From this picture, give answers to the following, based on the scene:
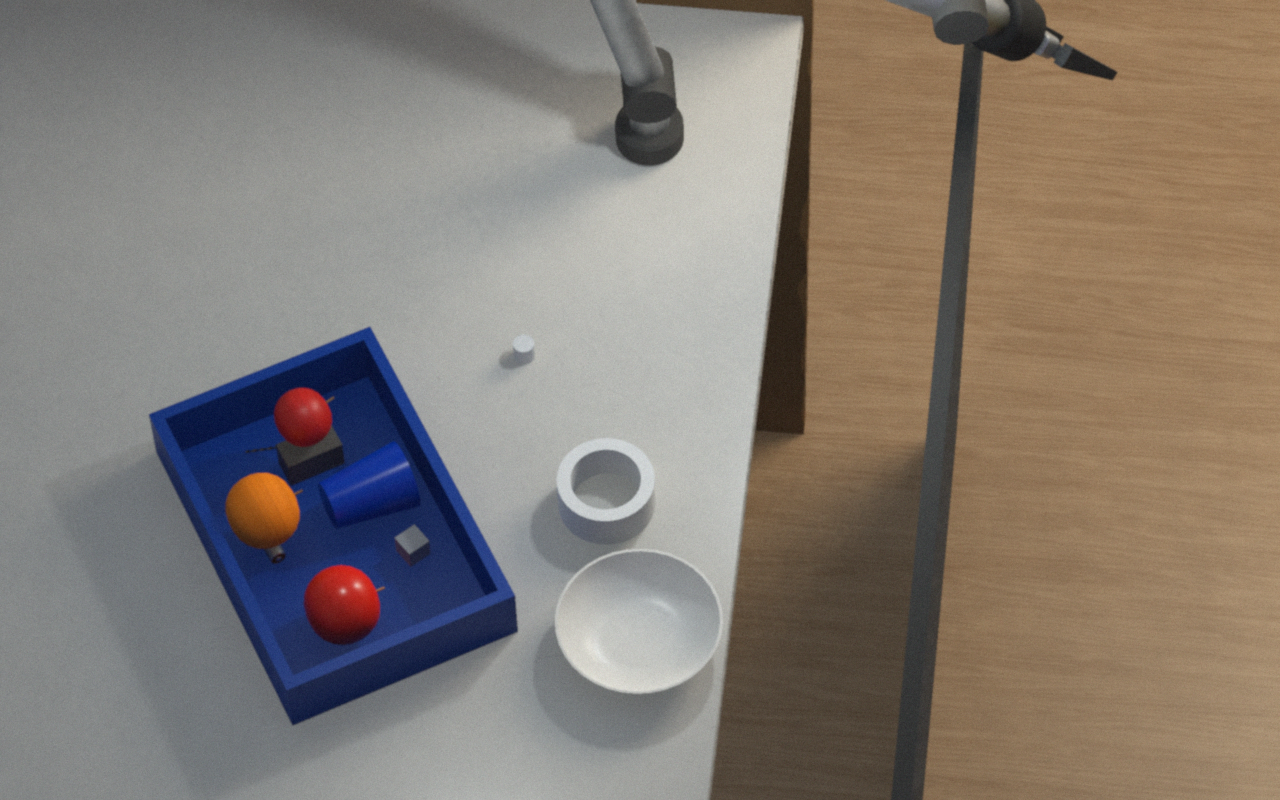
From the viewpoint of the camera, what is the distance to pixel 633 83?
5.132 m

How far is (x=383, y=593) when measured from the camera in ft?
16.165

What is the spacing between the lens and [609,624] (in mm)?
4900

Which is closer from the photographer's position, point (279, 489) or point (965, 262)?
point (279, 489)

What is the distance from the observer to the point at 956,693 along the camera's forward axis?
19.256 feet

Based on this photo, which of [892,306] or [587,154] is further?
[892,306]

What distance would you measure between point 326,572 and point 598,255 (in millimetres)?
544

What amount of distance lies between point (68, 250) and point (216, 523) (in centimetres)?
45.9

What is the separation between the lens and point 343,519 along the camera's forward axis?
492.8 cm

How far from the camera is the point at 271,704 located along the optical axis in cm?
485.8

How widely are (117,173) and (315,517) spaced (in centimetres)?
52.4

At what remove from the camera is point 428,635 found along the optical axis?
4.823 metres

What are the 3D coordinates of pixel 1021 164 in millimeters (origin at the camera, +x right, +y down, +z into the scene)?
(522, -322, 6325)

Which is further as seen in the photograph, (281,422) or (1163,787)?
(1163,787)

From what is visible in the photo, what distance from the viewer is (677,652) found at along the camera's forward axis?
487.9cm

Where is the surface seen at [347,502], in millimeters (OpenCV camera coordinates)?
(-311, 109, 4921)

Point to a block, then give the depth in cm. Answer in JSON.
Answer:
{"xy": [412, 545], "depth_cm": 492.8}

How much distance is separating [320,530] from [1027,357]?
1.471 meters
